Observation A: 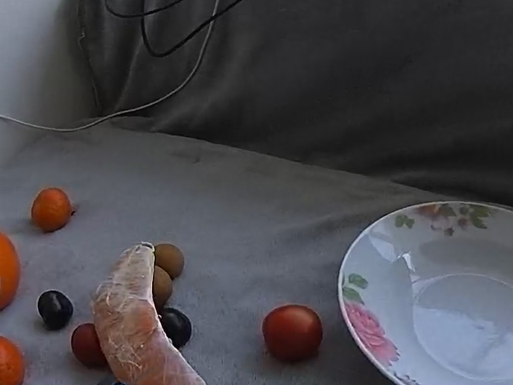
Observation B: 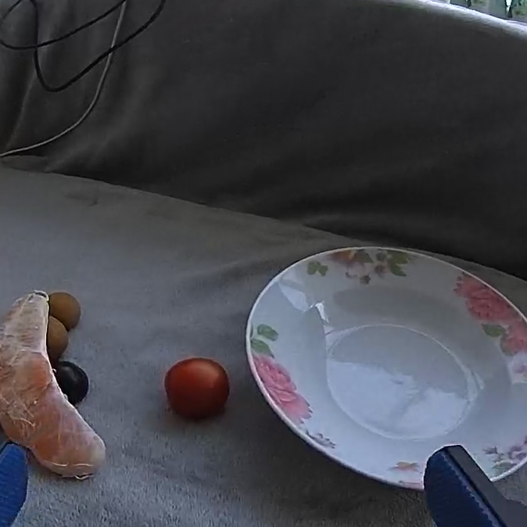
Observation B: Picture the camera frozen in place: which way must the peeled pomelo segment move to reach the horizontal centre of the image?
Right
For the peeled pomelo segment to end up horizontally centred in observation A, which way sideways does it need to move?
Right
